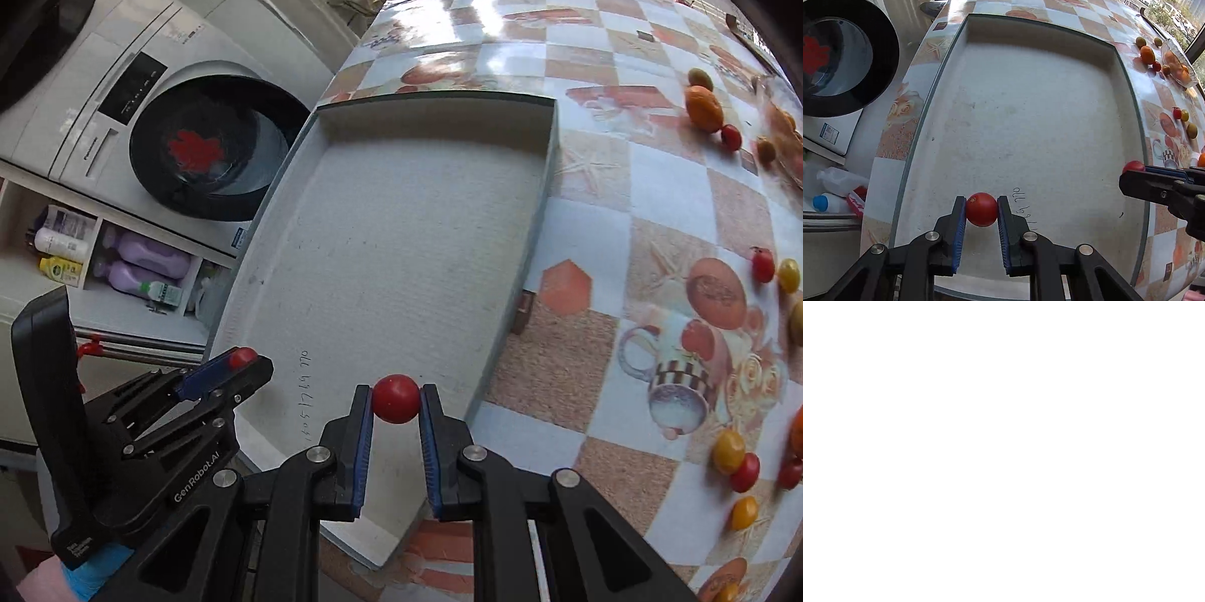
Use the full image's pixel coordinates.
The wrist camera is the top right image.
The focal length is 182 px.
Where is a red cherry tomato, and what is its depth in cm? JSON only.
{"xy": [982, 209], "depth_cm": 10.8}
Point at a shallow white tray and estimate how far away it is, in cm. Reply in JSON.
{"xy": [1039, 118], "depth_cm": 16.9}
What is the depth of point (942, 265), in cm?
6.5
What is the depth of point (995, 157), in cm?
15.9
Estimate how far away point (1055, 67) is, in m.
0.19
